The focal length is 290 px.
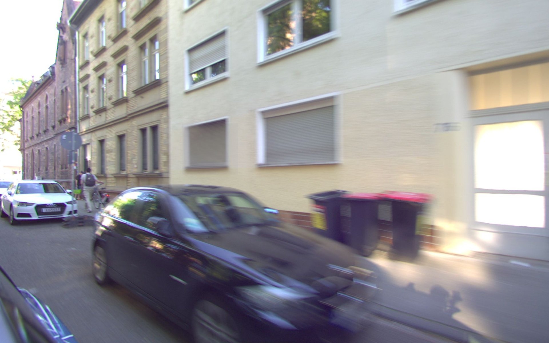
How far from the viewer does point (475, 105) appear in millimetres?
4921

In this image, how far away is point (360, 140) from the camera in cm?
583

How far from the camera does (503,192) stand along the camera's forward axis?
15.4ft

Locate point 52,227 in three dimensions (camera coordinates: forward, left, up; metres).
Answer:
(8.94, 6.83, -1.72)

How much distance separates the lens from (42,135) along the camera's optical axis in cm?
2678

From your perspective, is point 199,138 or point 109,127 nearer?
point 199,138

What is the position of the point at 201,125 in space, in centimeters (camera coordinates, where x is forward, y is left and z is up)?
(982, 237, 153)

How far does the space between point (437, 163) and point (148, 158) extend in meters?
10.7

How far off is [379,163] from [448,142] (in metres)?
1.21

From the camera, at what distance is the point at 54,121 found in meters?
23.7

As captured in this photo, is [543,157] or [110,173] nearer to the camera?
[543,157]

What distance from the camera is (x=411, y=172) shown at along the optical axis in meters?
5.20

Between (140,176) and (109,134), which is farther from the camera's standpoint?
(109,134)

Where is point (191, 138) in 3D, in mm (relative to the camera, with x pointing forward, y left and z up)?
(10244, 2836, 1123)

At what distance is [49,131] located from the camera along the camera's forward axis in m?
24.8

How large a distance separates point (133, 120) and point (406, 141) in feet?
39.3

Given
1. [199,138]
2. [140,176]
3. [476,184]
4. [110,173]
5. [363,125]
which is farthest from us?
[110,173]

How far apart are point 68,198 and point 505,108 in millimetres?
12326

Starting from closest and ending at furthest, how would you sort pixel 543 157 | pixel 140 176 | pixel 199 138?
pixel 543 157 → pixel 199 138 → pixel 140 176

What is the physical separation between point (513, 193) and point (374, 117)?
2.54m

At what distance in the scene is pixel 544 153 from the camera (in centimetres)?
435

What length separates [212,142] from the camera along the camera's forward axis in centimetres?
965

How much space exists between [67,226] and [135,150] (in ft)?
16.2
